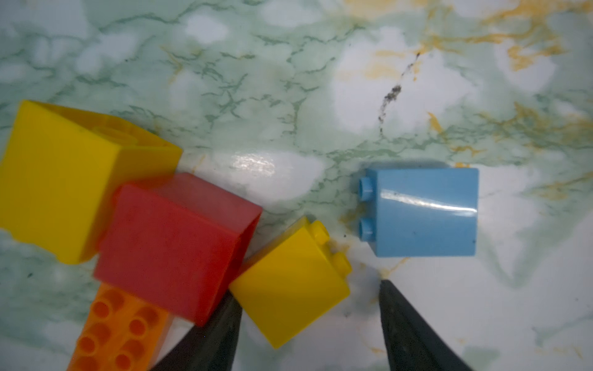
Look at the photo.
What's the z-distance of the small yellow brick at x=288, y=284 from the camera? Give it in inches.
Roughly 3.1 in

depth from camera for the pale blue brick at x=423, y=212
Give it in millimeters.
Roughly 77 mm

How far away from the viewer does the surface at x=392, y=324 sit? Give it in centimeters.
Roughly 8.0 cm

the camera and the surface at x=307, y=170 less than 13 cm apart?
Yes

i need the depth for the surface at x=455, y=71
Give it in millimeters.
Roughly 90 mm

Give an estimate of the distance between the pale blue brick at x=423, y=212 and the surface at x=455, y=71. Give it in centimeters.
Roughly 6.0 cm

